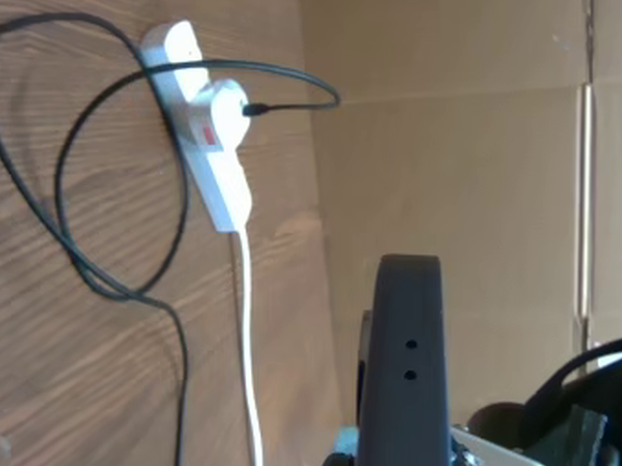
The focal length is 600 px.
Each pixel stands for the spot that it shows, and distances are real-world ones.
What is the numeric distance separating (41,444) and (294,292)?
1.737 ft

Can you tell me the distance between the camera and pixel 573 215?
3.099 feet

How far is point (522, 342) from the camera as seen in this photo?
39.99 inches

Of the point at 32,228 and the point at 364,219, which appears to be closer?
the point at 32,228

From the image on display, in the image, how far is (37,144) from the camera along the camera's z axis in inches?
15.64

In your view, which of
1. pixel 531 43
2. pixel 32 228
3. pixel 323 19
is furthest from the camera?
pixel 323 19

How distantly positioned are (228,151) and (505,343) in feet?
2.243

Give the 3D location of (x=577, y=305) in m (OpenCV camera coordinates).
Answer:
(0.455, 0.123, 0.977)

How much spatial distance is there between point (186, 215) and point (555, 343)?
2.369ft

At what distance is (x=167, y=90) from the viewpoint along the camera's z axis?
1.744 feet

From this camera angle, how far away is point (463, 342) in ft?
3.425

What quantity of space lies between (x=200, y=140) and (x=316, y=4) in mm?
526

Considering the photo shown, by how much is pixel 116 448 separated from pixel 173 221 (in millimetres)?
202

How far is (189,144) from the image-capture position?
0.568 metres

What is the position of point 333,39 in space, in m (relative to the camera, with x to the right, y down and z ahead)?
(0.038, -0.312, 0.985)

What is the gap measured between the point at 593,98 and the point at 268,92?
0.499 meters

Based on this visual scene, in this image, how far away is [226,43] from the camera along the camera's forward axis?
0.701 metres

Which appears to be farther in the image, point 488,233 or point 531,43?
point 488,233

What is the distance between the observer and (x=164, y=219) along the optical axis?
53.9 cm

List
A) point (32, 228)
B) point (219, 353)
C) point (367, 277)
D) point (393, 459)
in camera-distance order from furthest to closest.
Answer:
point (367, 277) → point (219, 353) → point (32, 228) → point (393, 459)

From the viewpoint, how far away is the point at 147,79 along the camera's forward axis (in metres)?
0.530

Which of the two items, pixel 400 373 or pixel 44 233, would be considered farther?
pixel 44 233

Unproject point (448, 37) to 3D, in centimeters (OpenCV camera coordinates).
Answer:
(21.7, -30.5, 93.7)
